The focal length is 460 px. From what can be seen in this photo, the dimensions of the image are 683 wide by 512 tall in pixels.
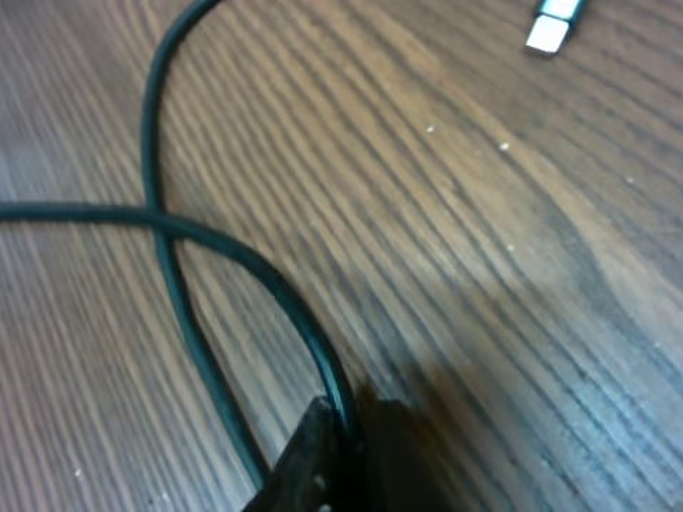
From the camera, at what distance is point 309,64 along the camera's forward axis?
135mm

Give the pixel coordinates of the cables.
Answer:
[164,216]

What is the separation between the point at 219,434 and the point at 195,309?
0.104 feet

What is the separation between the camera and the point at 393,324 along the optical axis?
106 millimetres

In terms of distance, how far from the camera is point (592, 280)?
0.320 feet

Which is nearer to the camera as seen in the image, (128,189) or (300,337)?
(300,337)

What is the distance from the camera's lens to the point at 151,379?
11.8 cm

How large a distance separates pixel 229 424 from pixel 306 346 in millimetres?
25

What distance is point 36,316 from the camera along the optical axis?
0.13 meters

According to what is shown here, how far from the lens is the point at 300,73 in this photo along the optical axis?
135 mm

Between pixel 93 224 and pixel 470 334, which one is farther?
pixel 93 224

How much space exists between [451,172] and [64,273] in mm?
112

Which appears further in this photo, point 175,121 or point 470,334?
point 175,121

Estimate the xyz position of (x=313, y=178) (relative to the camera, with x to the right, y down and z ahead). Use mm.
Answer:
(-7, -21, 123)

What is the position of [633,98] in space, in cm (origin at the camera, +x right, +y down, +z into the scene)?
(7.1, -3.8, 10.7)

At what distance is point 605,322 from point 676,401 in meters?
0.02

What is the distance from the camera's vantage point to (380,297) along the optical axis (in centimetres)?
10.9

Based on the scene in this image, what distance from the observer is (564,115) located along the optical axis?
110 millimetres
